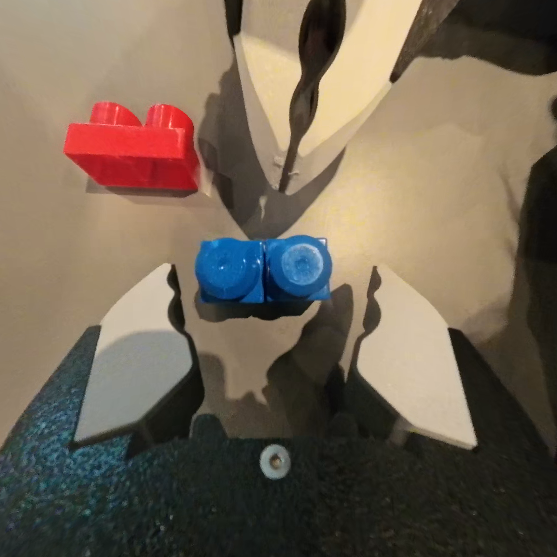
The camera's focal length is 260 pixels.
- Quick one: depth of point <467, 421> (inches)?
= 2.4
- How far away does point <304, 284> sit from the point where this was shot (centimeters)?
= 10.9
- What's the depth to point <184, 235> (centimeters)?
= 16.8
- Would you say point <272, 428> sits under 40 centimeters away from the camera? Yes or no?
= yes
